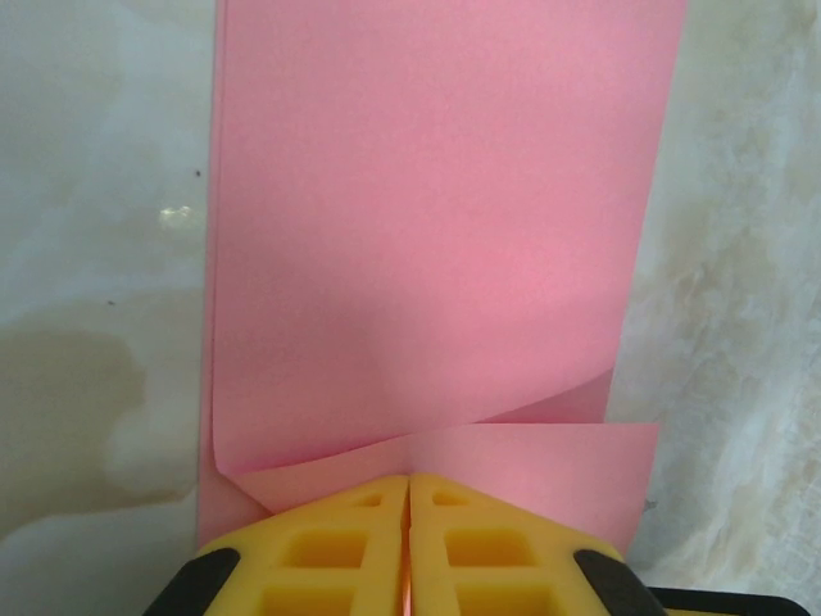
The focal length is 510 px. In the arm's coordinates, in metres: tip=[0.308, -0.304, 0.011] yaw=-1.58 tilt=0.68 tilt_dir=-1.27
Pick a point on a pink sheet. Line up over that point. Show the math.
Pink sheet: pixel (431, 172)
Where the gripper would land: (406, 496)
Offset right in the picture ≈ 0.005 m
Offset up in the picture ≈ 0.058 m
Picture right, in the arm's axes = (cos(yaw), sin(yaw)) = (cos(-1.58), sin(-1.58)) = (-0.009, -1.000)
Picture up, in the arm's axes = (-sin(yaw), cos(yaw)) = (1.000, -0.009)
Move = offset right · picture right + offset up · picture up = 0.005 · (-0.009, -1.000) + 0.058 · (1.000, -0.009) = (0.058, -0.006) m
Goal = tip + move = (0.308, -0.304) + (0.058, -0.006) = (0.366, -0.310) m
Distance to move = √(0.058² + (-0.006)²) = 0.058 m
Lined up already (within 0.02 m)? 0.058 ≥ 0.02, so no
